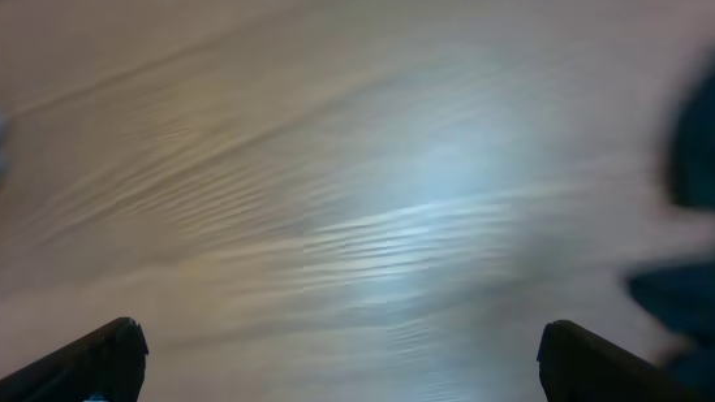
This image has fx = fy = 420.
What's the spatial distance between pixel [132, 46] and pixel [521, 69]? [cm]

Around 40.3 cm, point to point.

how far is it pixel [267, 210] to pixel [599, 185]
[cm]

About 27.6 cm.

Pixel [267, 210] closer than 16 cm to the lens?

no

